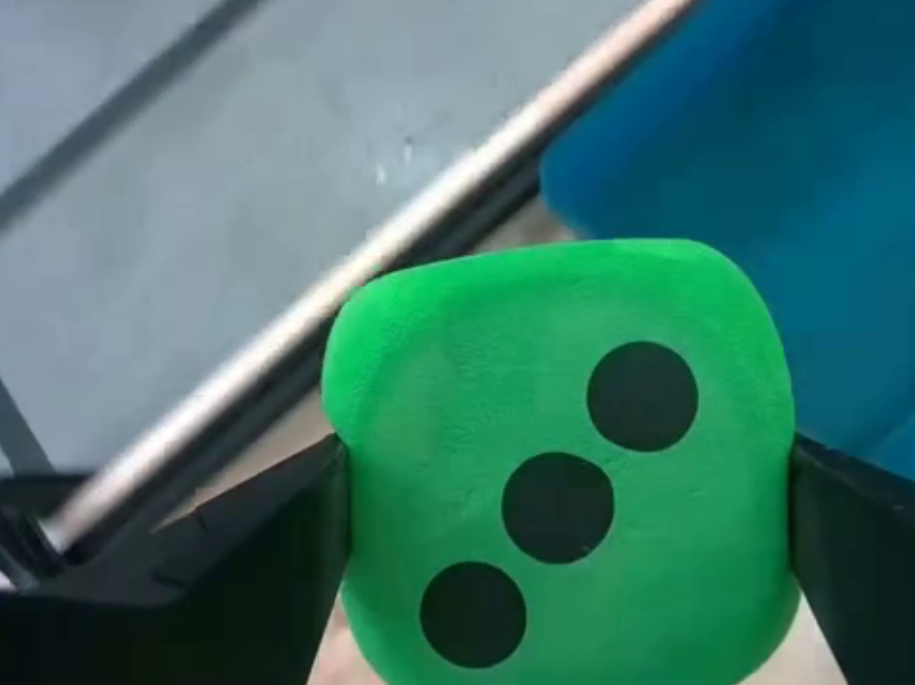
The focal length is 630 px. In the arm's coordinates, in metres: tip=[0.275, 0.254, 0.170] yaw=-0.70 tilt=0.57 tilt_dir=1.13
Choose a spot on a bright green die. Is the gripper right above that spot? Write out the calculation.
Bright green die: pixel (560, 484)
Where the gripper would land: (568, 455)
Gap right in the image ≈ 0.000 m
Gap up in the image ≈ -0.005 m
Image right, in the arm's axes = (cos(yaw), sin(yaw)) = (cos(-0.70), sin(-0.70)) = (0.765, -0.644)
Image up, in the arm's axes = (-sin(yaw), cos(yaw)) = (0.644, 0.765)
Move = gap right × image right + gap up × image up = 0.000 × (0.765, -0.644) + (-0.005) × (0.644, 0.765) = (-0.003, -0.004) m
Target = tip + move = (0.275, 0.254) + (-0.003, -0.004) = (0.272, 0.250) m
Length of the move = √((-0.003)² + (-0.004)²) = 0.005 m
Lined up (within 0.02 m)? 0.005 < 0.02, so yes
